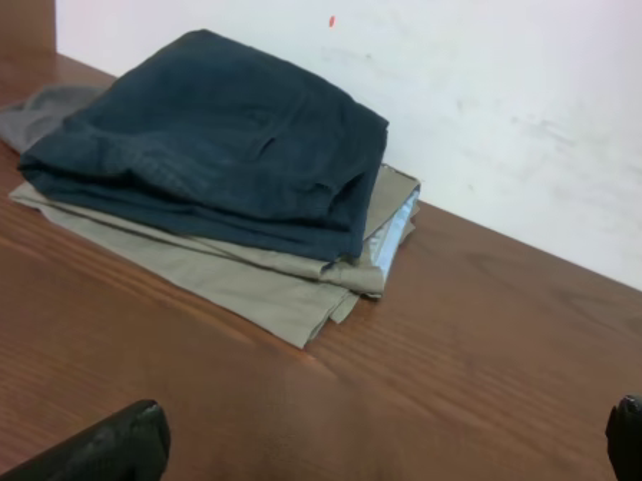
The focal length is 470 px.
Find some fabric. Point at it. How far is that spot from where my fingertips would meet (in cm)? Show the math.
Where the fingertips would meet: pixel (385, 423), depth ≈ 9.5 cm
Fabric: pixel (222, 149), depth ≈ 41.8 cm
Forward = object depth - fingertip depth = 41.8 - 9.5 = 32.3 cm
Right of the fingertips ≈ -14.9 cm
Down from the fingertips ≈ -13.2 cm
Distance = √(forward² + right² + down²) = √(32.3² + (-14.9)² + (-13.2)²) = 37.9 cm
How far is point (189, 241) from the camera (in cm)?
36.9
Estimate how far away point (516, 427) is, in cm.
34.4
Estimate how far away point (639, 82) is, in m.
0.505
